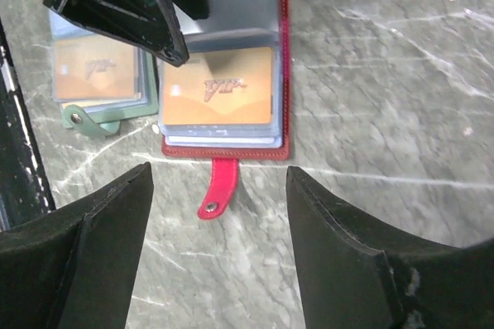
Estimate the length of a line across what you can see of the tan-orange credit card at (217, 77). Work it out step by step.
Real size: about 5.4 cm
Endpoints: (217, 51), (217, 124)
Size in the image = 124 - 51 = 73 px
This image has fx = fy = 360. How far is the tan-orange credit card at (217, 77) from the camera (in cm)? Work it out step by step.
Distance from the camera = focal length * real size / size in the image = 360 * 5.4 / 73 = 26.6 cm
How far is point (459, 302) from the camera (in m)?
0.042
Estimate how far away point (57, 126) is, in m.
0.341
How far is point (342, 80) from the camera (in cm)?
24.9
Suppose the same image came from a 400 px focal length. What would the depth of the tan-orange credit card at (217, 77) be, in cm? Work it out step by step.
Distance from the camera = focal length * real size / size in the image = 400 * 5.4 / 73 = 29.6 cm
